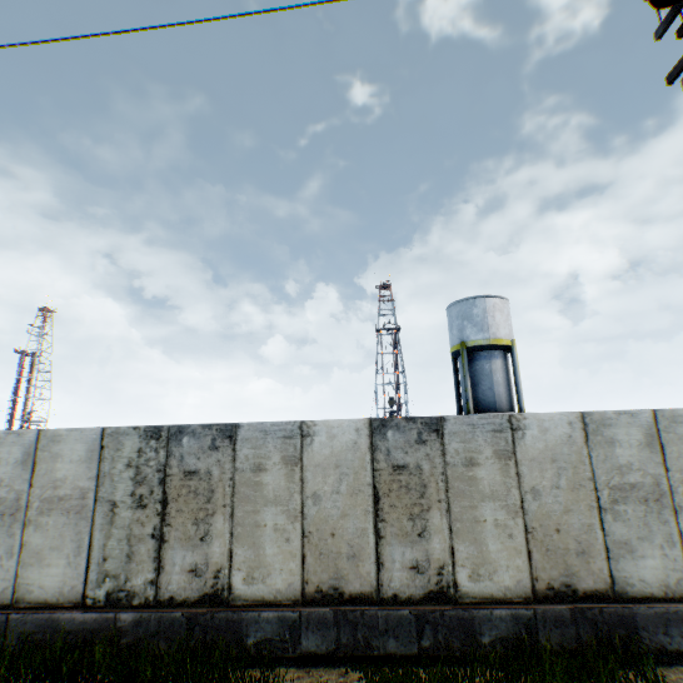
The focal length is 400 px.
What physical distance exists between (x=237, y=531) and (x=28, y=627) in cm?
370

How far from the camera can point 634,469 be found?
659 cm

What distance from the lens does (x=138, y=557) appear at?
6784mm

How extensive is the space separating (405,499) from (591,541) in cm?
302

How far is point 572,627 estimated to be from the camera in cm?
604

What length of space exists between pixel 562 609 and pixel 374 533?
3.09 meters

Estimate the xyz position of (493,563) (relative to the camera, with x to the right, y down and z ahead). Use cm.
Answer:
(247, 360, 638)

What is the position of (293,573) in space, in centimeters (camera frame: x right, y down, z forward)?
(-78, 384, 655)

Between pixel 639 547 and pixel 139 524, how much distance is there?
831 cm

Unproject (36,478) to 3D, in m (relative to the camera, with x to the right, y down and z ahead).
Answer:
(-5.49, 2.48, 7.26)

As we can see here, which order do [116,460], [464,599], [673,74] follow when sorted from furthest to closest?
[116,460] > [464,599] > [673,74]

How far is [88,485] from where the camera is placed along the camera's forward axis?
23.5 feet

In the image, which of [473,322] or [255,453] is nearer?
[255,453]

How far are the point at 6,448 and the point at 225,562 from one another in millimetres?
4639

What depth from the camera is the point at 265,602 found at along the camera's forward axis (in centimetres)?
646

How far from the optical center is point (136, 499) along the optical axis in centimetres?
704

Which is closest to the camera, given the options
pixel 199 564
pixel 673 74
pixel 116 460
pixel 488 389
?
pixel 673 74

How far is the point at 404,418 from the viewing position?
23.2 feet

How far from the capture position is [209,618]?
6.43m

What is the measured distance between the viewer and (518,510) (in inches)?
258

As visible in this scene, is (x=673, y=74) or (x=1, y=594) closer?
(x=673, y=74)

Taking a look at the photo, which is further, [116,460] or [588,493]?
[116,460]

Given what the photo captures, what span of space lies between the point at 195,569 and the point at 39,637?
2.71m
